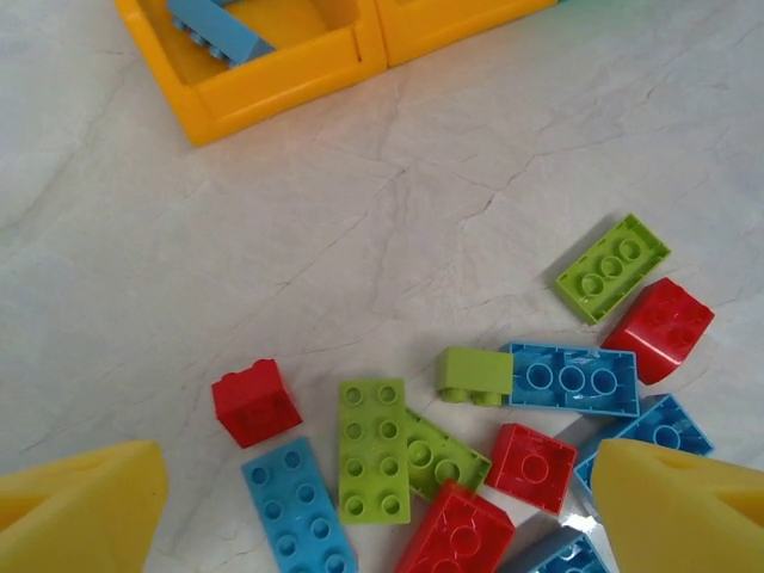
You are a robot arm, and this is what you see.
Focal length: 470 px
Query: Starting from the red lego at pixel x=664, y=322, which way in the image do you go to reach the blue brick at pixel x=288, y=490: up or down?
Result: down
Query: Right or left — which way should the gripper go to back away from the lime green lego at pixel x=601, y=279?
Result: left
Query: Taking the blue brick at pixel x=288, y=490 as the reference point, is the lime green lego at pixel x=601, y=279 to the right or to the left in the picture?
Result: right
Query: In this image, should the gripper shift left or right to widen the gap between itself and the red lego at pixel x=664, y=322?
Result: left
Query: In this photo, which way must the lime green lego at pixel x=601, y=279 travel vertically to reach the blue brick at pixel x=288, y=490: up or down?
Result: down
